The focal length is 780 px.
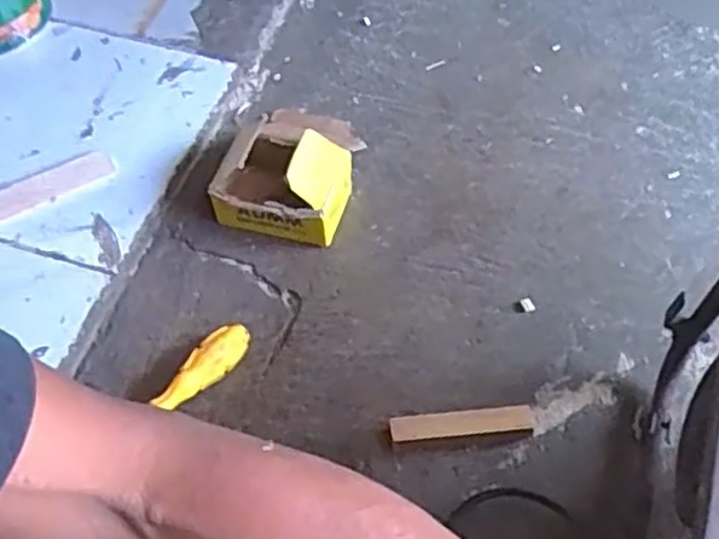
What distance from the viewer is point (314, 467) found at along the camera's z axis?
29.2 centimetres

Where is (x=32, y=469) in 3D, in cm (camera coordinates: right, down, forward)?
(-10.4, 6.3, 24.6)

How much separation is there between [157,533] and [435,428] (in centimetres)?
37.8

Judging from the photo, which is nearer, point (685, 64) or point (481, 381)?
point (481, 381)

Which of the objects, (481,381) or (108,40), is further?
(108,40)

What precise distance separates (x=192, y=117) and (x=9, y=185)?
7.66 inches

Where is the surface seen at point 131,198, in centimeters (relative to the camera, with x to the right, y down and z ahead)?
(-22.4, -6.9, 76.1)

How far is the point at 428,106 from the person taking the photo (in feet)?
2.767

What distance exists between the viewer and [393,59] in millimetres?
879

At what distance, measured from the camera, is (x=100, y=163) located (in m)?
0.776

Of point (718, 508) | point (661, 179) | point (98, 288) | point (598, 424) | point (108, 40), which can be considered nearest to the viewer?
point (718, 508)

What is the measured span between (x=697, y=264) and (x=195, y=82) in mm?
539

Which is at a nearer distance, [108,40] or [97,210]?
[97,210]

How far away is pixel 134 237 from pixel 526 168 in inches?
15.43

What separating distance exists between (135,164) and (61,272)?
0.435ft

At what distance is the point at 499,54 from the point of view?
883 millimetres

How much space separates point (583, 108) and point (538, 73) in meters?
0.068

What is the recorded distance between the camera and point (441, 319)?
2.303 feet

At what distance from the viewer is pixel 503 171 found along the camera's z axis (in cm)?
79.3

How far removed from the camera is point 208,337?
26.37 inches

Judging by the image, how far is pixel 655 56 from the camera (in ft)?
2.895

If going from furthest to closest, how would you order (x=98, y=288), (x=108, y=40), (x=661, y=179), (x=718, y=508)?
(x=108, y=40) → (x=661, y=179) → (x=98, y=288) → (x=718, y=508)

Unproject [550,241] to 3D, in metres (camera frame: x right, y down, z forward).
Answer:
(0.178, -0.027, 0.738)
